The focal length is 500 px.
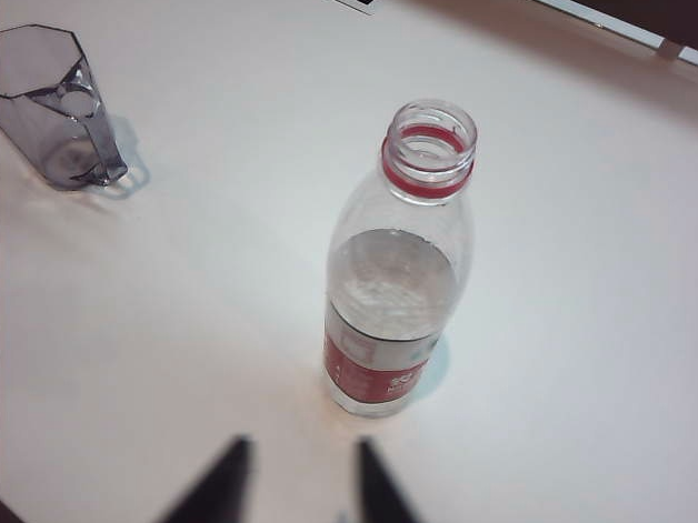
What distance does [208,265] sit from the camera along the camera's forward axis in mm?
391

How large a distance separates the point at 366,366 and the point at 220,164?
26.4cm

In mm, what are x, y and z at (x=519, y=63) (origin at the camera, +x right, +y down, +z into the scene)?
(185, -215, 549)

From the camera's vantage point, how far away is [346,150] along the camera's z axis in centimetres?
46.5

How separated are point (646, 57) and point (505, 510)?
0.521 m

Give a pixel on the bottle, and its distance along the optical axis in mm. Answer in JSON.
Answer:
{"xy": [397, 272], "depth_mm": 211}

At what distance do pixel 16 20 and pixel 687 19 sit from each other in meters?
0.711

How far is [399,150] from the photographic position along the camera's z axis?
0.559ft

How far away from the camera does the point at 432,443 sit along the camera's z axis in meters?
0.329

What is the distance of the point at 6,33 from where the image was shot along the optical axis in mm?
367

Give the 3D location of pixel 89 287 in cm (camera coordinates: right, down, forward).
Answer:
(-19.1, 1.9, 37.7)

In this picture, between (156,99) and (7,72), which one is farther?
(156,99)

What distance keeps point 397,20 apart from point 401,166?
0.474 m

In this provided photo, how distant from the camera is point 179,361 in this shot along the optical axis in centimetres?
35.0

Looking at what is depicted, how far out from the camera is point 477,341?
0.370 meters

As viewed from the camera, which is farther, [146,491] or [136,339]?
[136,339]

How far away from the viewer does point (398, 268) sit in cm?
20.9

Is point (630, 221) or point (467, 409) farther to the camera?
point (630, 221)
